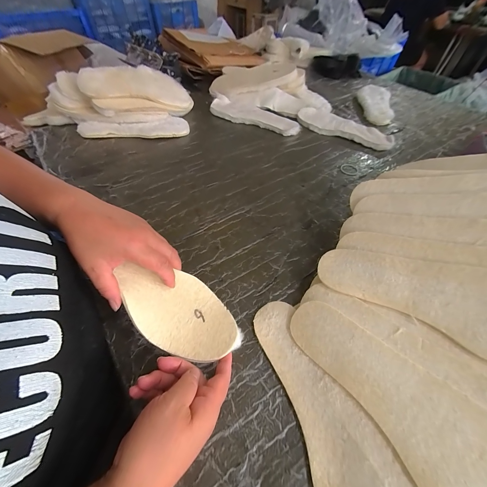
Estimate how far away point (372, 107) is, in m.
0.749
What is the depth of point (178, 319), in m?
0.281
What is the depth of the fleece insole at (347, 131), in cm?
65.8
